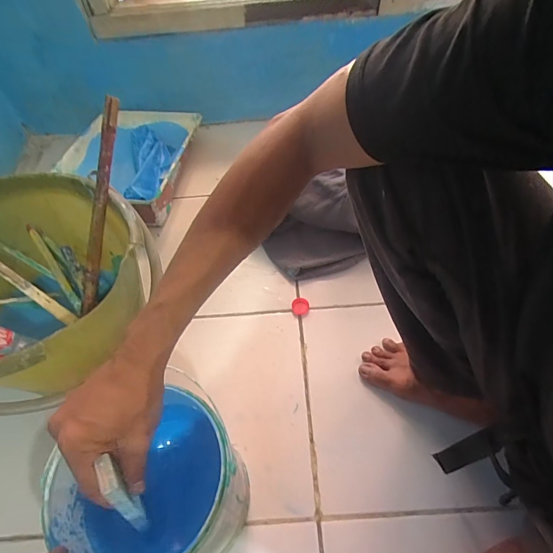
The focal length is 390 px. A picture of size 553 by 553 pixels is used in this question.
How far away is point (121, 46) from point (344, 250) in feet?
2.281

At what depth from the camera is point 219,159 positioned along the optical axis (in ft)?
2.946

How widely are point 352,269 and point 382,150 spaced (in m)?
0.425

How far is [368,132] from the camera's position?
29.3cm

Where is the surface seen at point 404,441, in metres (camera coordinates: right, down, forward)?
(0.175, 0.225, 0.527)

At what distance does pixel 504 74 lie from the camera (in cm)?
22.8

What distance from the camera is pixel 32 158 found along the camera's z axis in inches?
37.18

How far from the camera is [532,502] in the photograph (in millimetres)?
322

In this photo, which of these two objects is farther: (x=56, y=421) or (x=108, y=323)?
(x=108, y=323)

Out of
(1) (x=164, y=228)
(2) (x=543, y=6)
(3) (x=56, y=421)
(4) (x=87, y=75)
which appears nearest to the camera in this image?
(2) (x=543, y=6)

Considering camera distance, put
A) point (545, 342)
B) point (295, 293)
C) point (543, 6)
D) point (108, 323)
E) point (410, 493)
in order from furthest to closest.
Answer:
point (295, 293), point (410, 493), point (108, 323), point (545, 342), point (543, 6)

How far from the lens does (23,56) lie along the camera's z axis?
2.765 feet

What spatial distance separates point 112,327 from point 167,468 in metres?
0.195

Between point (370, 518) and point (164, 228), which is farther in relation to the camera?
point (164, 228)

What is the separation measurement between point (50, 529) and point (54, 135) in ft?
3.108

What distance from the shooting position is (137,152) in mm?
889

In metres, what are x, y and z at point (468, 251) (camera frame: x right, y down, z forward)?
(0.159, -0.021, 0.321)

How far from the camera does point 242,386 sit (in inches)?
24.07

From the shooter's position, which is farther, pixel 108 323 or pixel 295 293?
pixel 295 293

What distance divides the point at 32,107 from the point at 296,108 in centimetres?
90.5

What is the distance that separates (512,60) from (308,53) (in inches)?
34.09

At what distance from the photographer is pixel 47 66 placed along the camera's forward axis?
0.878 meters

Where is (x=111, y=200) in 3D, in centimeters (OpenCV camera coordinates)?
(-22.0, -10.1, 51.7)
